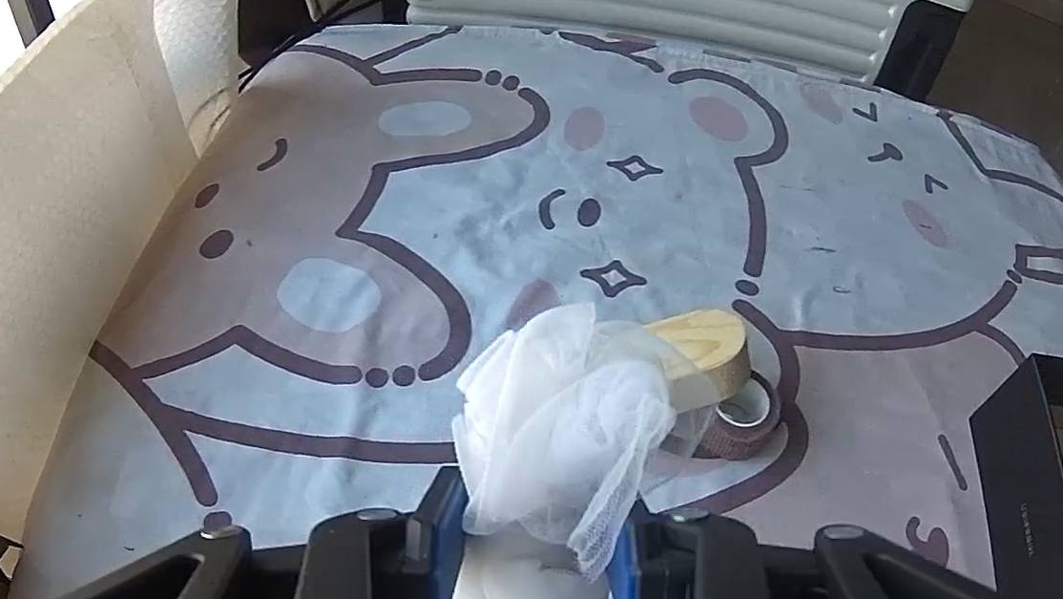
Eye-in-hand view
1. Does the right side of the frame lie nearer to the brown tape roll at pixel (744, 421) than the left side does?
Yes.
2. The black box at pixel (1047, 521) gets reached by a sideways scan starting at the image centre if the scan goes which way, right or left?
Right.
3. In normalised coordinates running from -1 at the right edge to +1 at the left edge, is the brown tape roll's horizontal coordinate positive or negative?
Negative.
